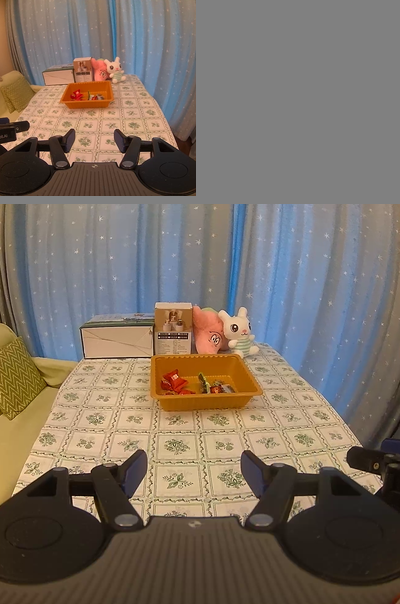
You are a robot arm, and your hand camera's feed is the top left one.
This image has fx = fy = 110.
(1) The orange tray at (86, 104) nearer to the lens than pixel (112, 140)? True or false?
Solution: False.
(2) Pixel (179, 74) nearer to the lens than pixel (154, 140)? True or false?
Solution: False.
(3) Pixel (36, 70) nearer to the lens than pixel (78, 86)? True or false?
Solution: False.
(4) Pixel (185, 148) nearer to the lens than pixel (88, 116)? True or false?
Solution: False.
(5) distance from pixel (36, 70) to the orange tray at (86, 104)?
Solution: Around 121.7 cm.
